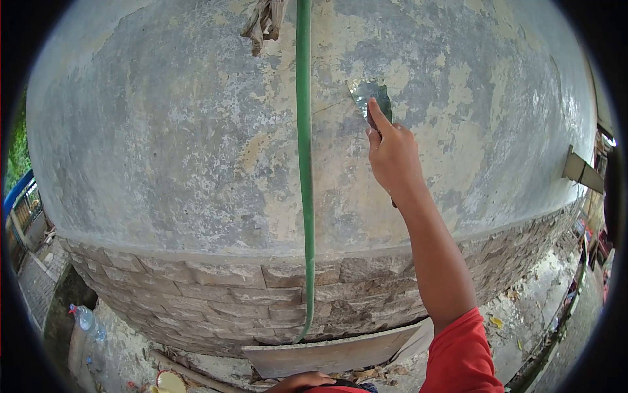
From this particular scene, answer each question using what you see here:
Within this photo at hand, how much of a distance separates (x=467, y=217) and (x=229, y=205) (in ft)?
2.099

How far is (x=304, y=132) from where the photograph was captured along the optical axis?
262 mm

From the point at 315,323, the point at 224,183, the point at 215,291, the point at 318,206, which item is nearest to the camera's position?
the point at 224,183

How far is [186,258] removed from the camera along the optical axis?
1.368 ft

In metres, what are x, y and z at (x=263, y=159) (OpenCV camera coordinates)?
(-0.084, -0.063, 0.327)

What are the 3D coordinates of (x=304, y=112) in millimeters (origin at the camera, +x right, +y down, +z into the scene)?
(-13, -111, 247)

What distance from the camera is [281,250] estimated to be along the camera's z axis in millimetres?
447

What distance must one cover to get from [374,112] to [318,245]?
31.1 cm

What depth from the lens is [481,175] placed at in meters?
0.401

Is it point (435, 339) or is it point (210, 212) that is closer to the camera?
point (435, 339)

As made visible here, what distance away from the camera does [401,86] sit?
0.280 metres

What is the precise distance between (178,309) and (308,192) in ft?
2.326

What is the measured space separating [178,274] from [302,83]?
0.526 meters

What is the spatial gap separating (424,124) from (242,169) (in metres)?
0.344

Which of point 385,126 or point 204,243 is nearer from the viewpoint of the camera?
point 385,126

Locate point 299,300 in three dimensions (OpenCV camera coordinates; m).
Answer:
(-0.043, 0.302, 0.534)

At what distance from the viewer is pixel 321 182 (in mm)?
366

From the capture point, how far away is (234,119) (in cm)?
28.3

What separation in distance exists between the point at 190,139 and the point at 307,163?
0.207 m

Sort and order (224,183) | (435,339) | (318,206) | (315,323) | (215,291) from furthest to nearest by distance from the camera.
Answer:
(315,323), (215,291), (318,206), (224,183), (435,339)

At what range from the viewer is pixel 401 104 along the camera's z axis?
298 mm

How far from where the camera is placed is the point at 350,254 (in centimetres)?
47.1

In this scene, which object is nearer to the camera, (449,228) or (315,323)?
(449,228)
